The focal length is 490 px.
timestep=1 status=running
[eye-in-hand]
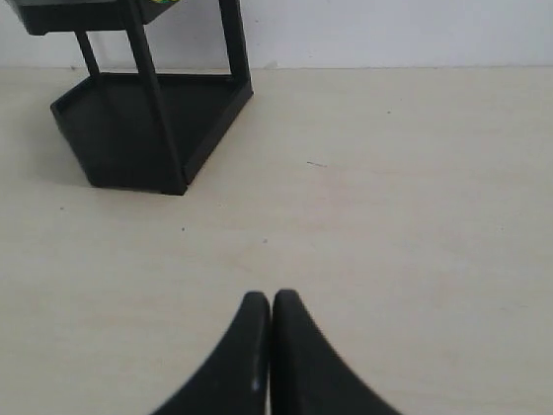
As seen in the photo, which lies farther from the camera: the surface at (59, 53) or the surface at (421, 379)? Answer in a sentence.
Of the surface at (59, 53) and the surface at (421, 379), the more distant from the viewpoint is the surface at (59, 53).
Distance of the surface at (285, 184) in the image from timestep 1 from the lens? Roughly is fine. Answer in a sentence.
The distance between the lens and the surface at (285, 184) in the image from timestep 1 is 46 centimeters.
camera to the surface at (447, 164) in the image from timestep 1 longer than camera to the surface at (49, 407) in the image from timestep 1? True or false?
true
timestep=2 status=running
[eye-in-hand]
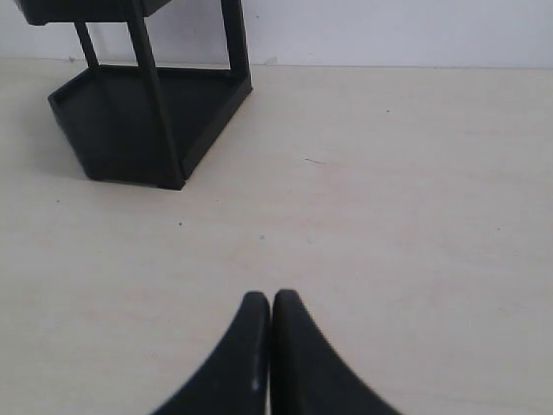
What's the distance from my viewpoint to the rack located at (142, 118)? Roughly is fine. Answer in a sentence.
The distance between the camera and the rack located at (142, 118) comes out to 56 centimeters.
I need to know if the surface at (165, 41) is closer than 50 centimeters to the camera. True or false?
false
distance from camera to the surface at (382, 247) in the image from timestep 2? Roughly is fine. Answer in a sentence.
The depth of the surface at (382, 247) in the image from timestep 2 is 38 centimeters.
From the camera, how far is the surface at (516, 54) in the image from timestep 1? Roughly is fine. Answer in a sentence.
From the lens, the surface at (516, 54) in the image from timestep 1 is about 60 centimeters away.
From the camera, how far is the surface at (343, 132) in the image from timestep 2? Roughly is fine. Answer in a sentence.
The distance between the lens and the surface at (343, 132) in the image from timestep 2 is 53 centimeters.
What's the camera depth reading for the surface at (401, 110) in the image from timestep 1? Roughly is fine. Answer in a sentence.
The distance between the camera and the surface at (401, 110) in the image from timestep 1 comes out to 55 centimeters.
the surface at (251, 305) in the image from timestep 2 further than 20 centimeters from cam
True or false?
false
